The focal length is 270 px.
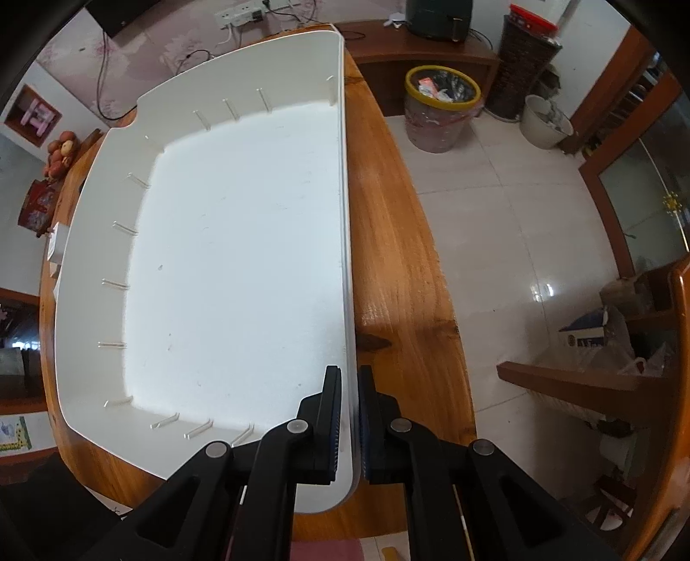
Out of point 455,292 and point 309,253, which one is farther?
point 455,292

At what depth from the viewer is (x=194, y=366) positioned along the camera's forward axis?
0.183 metres

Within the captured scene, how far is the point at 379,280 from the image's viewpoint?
188 millimetres

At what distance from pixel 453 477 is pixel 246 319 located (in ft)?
0.536

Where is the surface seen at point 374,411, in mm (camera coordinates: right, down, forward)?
(9, 37, 87)

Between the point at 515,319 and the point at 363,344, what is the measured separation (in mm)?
835

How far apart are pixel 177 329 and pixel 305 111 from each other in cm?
23.4

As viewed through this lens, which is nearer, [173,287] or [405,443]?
[405,443]

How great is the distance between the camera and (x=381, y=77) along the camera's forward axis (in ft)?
2.368

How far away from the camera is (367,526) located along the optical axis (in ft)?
0.525

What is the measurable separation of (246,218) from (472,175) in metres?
0.994

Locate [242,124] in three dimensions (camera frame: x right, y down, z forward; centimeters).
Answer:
(-11.1, -18.8, 21.5)

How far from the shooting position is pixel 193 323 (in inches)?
7.39

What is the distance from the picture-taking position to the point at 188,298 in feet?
0.628

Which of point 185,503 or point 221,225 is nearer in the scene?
point 185,503

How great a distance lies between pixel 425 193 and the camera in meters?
0.885

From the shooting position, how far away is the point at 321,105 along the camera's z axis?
0.207 m
